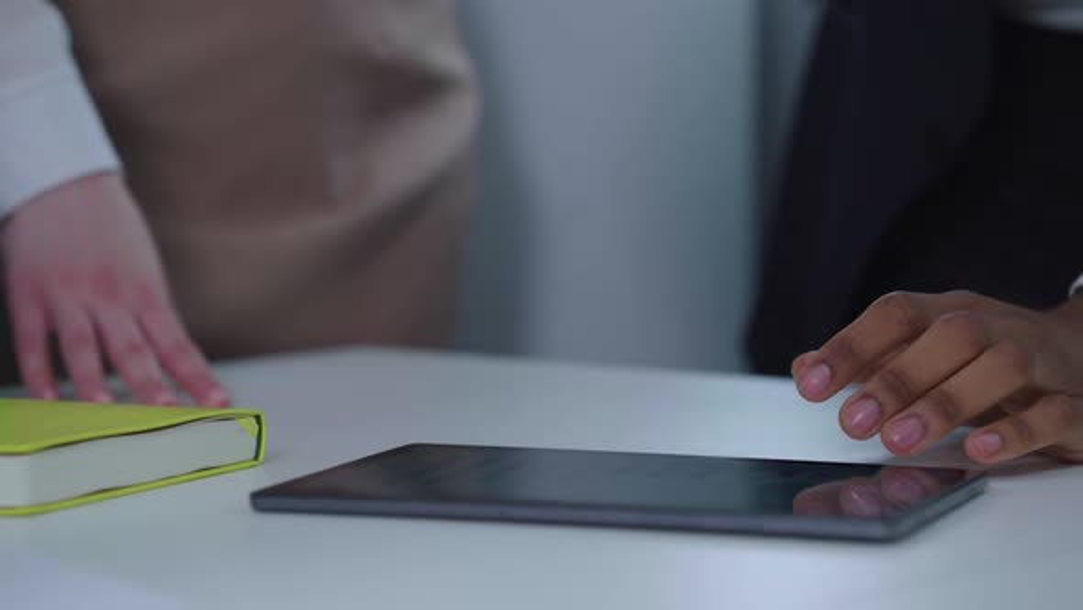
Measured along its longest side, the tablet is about 25 centimeters.
